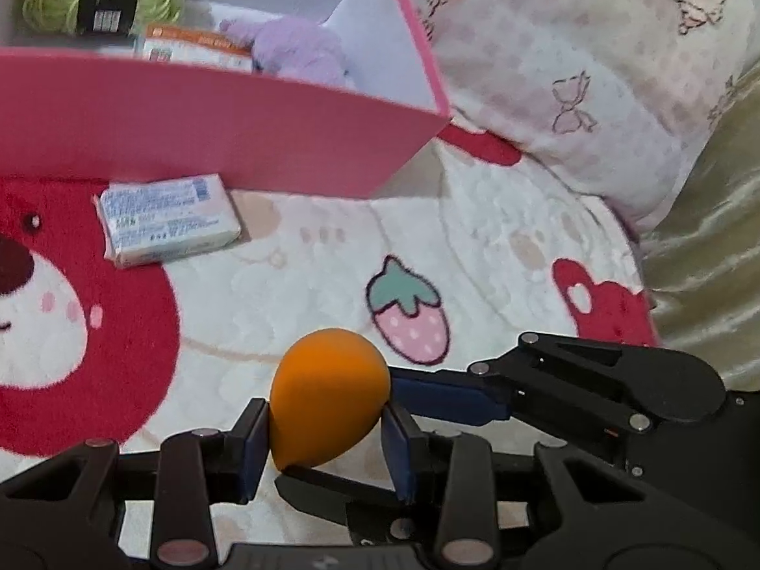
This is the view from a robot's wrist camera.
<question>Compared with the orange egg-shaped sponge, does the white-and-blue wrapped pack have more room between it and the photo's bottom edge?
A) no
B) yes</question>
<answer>B) yes</answer>
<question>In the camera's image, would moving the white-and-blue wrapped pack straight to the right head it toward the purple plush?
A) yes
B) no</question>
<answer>A) yes</answer>
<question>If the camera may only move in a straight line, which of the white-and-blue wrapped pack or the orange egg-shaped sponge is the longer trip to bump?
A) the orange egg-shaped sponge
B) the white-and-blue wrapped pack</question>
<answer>B) the white-and-blue wrapped pack</answer>
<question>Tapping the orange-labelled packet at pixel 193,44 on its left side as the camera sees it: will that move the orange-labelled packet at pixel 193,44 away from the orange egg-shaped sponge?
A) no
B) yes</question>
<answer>A) no</answer>
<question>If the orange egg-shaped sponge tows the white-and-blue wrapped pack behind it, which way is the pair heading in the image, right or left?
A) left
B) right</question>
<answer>B) right</answer>
